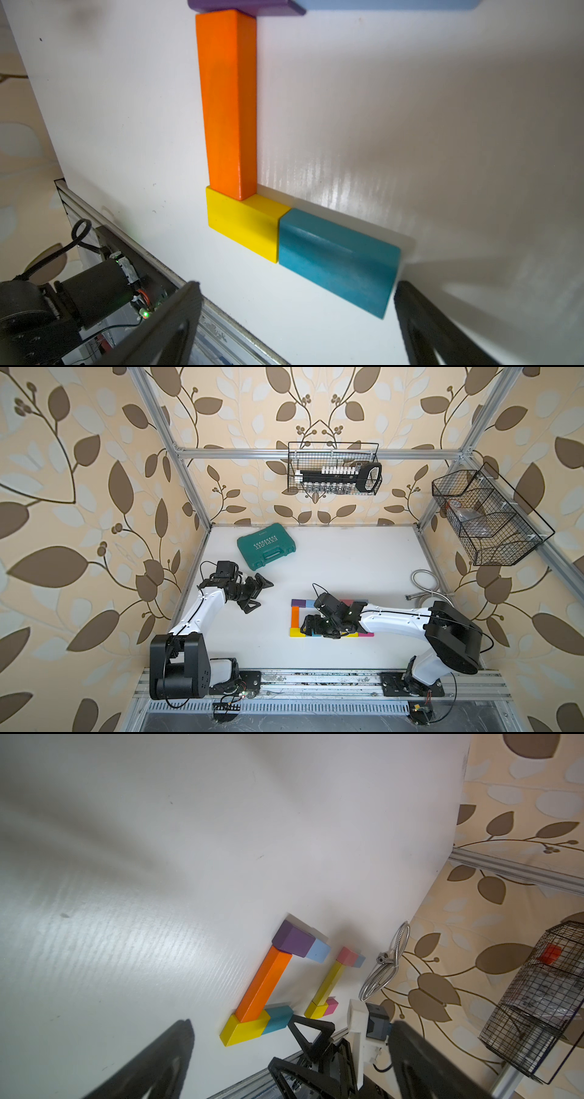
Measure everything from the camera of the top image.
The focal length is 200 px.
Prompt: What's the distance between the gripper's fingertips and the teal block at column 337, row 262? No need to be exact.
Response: 1 inch.

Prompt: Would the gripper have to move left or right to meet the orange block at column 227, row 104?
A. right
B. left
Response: B

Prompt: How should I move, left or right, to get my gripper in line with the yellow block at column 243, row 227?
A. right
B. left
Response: B

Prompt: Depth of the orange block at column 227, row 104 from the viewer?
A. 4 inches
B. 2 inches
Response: A

